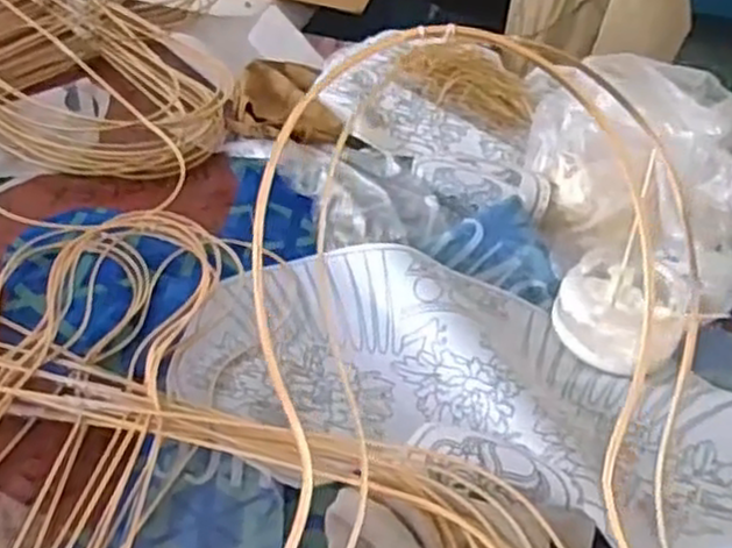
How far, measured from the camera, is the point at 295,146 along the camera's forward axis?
1.019 m

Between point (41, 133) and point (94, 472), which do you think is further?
point (41, 133)

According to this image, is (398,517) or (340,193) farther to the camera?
(340,193)

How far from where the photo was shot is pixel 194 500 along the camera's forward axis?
0.696 meters

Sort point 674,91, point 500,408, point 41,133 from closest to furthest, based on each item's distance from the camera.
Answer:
point 500,408
point 674,91
point 41,133

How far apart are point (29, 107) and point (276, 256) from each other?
16.51 inches

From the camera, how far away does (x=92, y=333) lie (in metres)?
0.803

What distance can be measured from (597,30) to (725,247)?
2.545 feet

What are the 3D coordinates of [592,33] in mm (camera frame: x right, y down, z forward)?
(401, -448, 1600)

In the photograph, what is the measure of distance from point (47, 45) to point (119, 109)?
0.166 meters

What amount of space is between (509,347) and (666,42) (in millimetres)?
1014

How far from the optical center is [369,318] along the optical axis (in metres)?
0.863

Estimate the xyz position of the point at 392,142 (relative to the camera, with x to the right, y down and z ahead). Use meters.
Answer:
(0.028, -0.166, 1.046)

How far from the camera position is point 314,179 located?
3.234 ft

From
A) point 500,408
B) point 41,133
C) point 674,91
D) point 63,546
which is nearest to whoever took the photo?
point 63,546

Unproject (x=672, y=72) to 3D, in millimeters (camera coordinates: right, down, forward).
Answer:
(326, -228, 989)

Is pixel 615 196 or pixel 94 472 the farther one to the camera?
pixel 615 196

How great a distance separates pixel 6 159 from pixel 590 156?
687 millimetres

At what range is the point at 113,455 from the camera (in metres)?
0.697

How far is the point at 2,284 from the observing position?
0.842m

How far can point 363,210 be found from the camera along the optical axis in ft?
3.121

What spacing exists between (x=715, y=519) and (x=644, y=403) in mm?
116

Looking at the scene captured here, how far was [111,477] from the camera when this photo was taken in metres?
0.677
